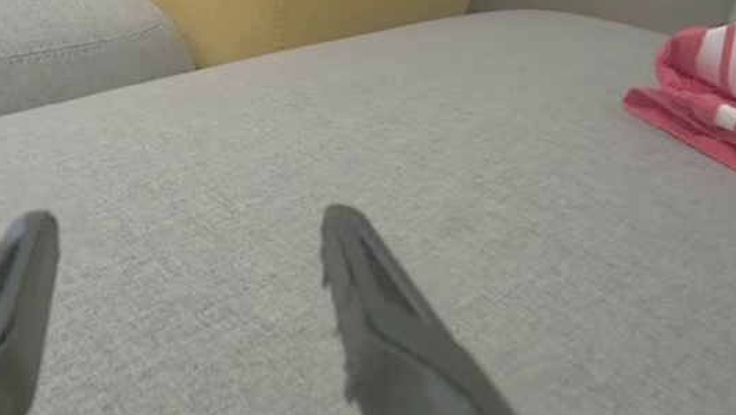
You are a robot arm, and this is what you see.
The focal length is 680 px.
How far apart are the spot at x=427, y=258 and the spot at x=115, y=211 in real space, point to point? Looks like 0.105 m.
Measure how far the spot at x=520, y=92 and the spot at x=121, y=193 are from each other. Around 0.236 m, point to point.
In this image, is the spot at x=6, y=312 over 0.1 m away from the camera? No
